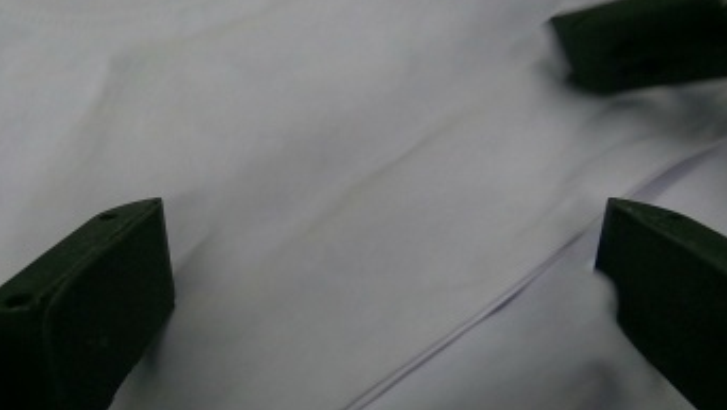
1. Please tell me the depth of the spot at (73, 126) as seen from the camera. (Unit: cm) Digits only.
11.8
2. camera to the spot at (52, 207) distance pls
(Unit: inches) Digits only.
4.3
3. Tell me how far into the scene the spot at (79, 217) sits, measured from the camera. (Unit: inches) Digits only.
4.3
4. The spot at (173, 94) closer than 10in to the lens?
yes
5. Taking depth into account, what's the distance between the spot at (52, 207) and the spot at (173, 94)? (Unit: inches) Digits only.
1.7
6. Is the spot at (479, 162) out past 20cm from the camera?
no
